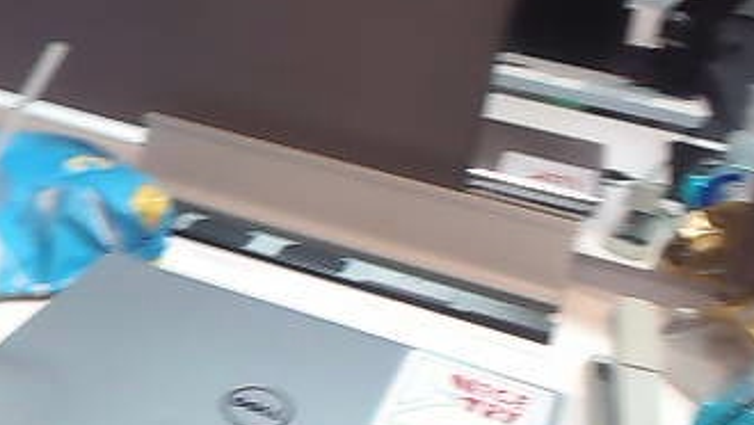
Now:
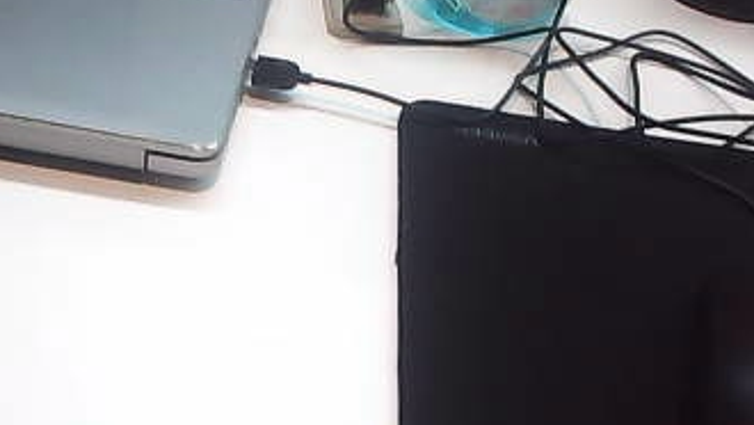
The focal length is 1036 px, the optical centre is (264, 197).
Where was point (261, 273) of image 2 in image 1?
out of view
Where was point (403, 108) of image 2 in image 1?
out of view
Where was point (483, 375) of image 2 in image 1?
out of view
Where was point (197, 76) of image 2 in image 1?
out of view
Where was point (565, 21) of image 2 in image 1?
out of view
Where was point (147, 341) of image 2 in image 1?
out of view
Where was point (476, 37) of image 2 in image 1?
out of view
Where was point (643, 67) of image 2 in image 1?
out of view
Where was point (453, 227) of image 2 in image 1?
out of view
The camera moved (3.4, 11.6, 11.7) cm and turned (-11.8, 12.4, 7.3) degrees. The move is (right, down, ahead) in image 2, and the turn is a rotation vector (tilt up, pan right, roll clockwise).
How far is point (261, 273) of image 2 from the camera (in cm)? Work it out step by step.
Same point in image 1: out of view, so can't triangulate
Estimated depth ≈ 36.5 cm
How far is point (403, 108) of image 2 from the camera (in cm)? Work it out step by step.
Same point in image 1: out of view, so can't triangulate
Estimated depth ≈ 45.9 cm
